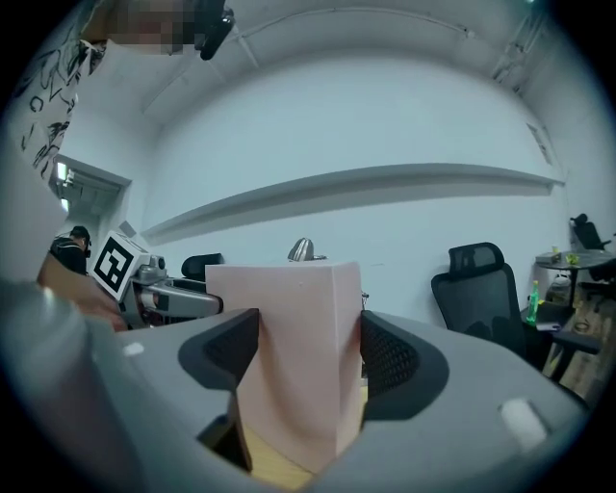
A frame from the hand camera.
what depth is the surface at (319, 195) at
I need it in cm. Roughly 84.1 cm.
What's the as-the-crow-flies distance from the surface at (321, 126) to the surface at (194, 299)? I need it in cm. Roughly 96.5 cm.
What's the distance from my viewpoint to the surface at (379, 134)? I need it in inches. 25.5 in, roughly.
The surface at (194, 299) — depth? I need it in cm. The depth is 12.6 cm.
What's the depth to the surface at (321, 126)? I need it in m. About 0.718 m.
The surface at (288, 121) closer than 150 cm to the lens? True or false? True
